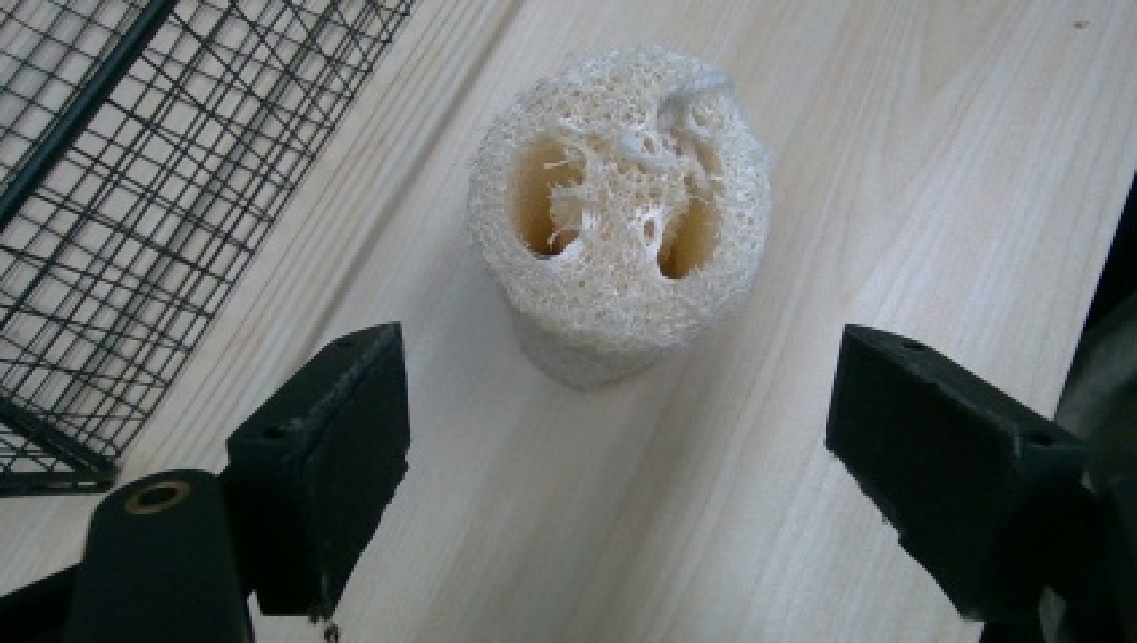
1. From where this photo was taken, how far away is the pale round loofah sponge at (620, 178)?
11.7 cm.
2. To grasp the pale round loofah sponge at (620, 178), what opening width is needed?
5.8 cm.
